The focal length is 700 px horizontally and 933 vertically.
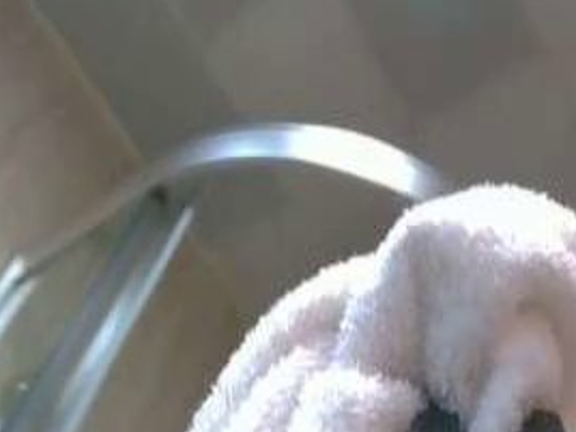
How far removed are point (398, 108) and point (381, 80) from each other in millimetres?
52

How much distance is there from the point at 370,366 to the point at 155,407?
129.7 centimetres

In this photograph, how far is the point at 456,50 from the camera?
1218mm

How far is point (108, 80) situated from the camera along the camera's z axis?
154.5 centimetres

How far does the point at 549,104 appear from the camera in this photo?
3.907 ft

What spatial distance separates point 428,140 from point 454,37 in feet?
0.547

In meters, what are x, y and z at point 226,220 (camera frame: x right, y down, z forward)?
(-0.123, 0.006, 1.593)

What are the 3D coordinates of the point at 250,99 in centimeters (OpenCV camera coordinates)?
(-6.7, -17.3, 143.6)

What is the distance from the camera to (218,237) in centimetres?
162.4

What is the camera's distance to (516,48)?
3.851ft

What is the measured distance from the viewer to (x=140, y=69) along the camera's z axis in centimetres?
150.3

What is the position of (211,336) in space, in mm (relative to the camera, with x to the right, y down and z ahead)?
(-156, 196, 1611)

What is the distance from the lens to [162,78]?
149.0 cm

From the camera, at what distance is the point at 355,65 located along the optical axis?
131.1 centimetres

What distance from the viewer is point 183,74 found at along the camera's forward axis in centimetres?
146.7

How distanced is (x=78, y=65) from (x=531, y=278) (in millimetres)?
1460
